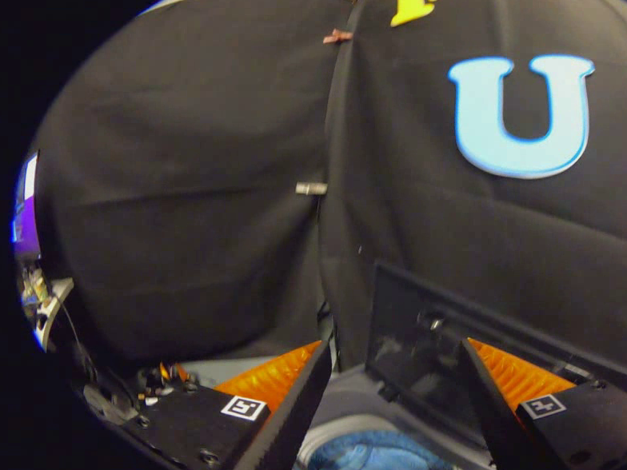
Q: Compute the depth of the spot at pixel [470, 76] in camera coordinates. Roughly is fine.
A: 41 centimeters.
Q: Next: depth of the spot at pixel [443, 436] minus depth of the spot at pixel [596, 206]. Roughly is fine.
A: Estimated -3 centimeters.
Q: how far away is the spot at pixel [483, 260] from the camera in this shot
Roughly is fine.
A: Looks like 48 centimeters.
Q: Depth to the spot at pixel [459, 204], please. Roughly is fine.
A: The spot at pixel [459, 204] sits about 52 centimeters away.
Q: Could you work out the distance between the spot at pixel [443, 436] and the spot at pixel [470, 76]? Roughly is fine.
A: Looks like 77 centimeters.
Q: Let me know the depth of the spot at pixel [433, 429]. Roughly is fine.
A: Around 22 centimeters.
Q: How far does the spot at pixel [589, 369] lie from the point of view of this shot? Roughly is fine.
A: Roughly 8 centimeters.
